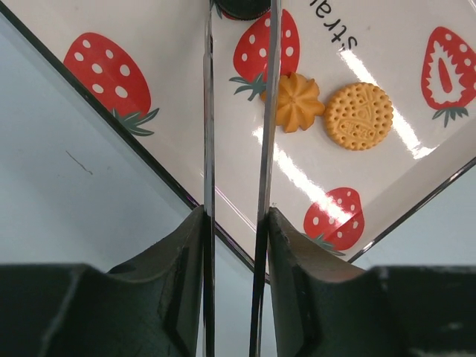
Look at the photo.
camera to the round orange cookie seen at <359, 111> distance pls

205 mm

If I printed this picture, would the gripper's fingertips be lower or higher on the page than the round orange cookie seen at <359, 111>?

Lower

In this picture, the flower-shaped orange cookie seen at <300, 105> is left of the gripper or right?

Right

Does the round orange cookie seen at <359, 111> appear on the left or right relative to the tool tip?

Right

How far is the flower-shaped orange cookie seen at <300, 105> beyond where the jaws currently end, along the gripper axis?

87 mm

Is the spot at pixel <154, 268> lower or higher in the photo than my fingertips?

Lower

